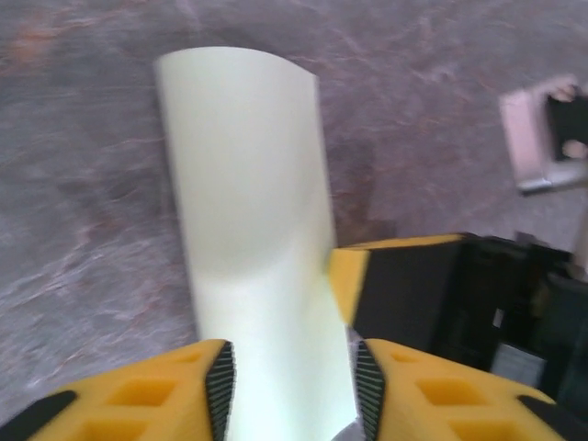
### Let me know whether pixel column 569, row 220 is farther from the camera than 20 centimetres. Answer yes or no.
Yes.

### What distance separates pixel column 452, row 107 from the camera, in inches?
8.7

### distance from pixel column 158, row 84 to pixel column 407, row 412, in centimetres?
15.0

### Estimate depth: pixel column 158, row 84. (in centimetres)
15.3

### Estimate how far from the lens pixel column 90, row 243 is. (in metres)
0.146

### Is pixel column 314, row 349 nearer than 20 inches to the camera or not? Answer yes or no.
Yes.

